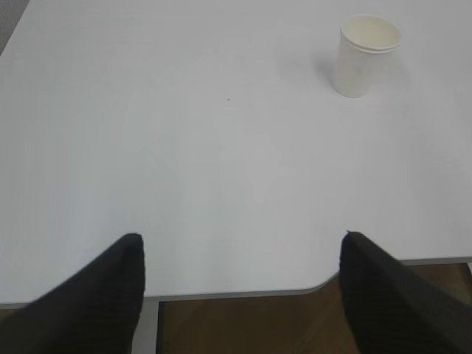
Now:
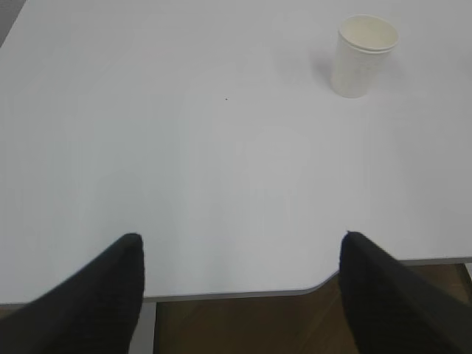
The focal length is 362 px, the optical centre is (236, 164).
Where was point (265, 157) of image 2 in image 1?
[267, 157]
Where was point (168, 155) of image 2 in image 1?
[170, 155]
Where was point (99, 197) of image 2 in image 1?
[101, 196]
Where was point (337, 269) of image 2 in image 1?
[338, 269]
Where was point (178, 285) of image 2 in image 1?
[180, 285]
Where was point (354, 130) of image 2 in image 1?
[356, 130]
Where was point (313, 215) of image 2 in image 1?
[315, 215]
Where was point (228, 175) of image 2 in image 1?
[229, 175]
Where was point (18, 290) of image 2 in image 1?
[20, 289]
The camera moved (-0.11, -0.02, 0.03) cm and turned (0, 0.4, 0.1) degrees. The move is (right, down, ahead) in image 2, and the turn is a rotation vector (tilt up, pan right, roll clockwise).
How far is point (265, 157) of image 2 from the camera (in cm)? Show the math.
Match in image 1: (267, 157)
Lens distortion: small
With the camera's turn undone = (267, 157) rotated by (0, -0.4, -0.1) degrees = (264, 157)
Parallax in x = 264 - 265 = -1 px, too small to triangulate
Depth by eye: about 44.0 cm
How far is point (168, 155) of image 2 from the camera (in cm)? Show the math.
Match in image 1: (170, 155)
Lens distortion: small
With the camera's turn undone = (170, 155) rotated by (0, -0.4, -0.1) degrees = (167, 155)
Parallax in x = 167 - 168 = -1 px, too small to triangulate
Depth by eye: about 43.6 cm
